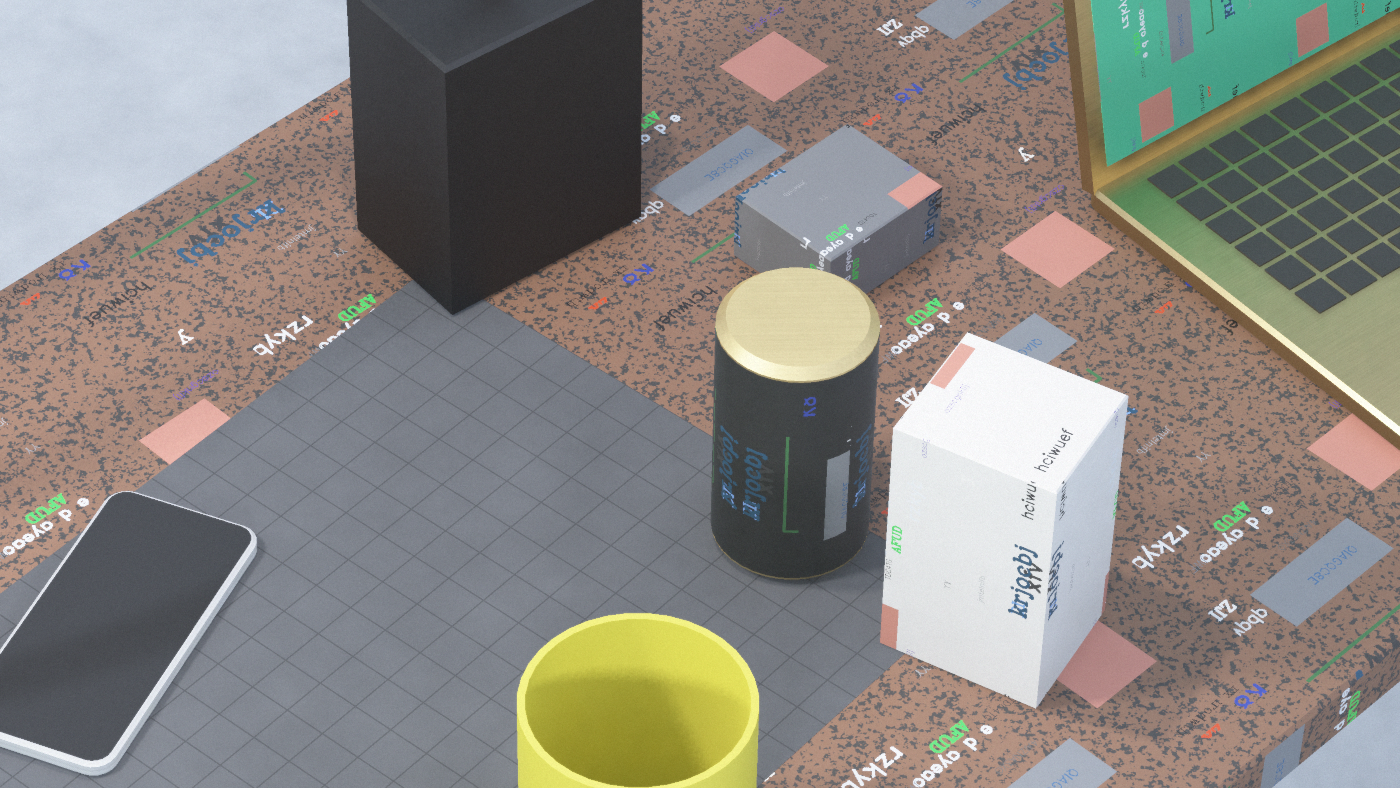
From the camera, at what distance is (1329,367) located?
201.0 cm

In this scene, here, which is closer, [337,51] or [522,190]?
[522,190]

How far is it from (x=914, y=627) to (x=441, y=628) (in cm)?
19.3

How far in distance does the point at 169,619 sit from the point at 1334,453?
1.637 ft

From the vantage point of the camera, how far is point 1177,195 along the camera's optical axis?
2088 mm

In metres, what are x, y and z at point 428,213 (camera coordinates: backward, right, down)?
(-2.014, -0.117, -0.078)

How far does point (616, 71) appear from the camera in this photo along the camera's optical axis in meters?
2.017

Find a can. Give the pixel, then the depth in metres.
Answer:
(793, 422), 1.862 metres

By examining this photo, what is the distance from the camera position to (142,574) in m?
1.916

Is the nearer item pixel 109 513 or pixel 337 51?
pixel 109 513

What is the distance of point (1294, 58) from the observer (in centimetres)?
213.9

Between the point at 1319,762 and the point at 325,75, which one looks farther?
the point at 325,75

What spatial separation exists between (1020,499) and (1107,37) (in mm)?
323

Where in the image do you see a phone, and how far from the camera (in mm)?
[115, 629], 1894 mm

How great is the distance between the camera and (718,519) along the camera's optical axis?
1.928 meters

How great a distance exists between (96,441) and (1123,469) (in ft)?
1.431

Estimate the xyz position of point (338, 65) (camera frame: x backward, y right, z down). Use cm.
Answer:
(-310.0, -24.0, -21.8)

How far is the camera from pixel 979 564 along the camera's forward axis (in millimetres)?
1844

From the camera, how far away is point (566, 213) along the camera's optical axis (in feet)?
6.729
